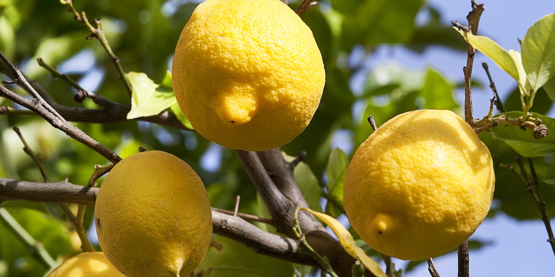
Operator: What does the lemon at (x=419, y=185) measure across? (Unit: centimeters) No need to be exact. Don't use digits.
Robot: seven centimetres
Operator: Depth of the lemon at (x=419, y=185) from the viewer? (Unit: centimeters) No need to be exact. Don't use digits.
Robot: thirty-two centimetres
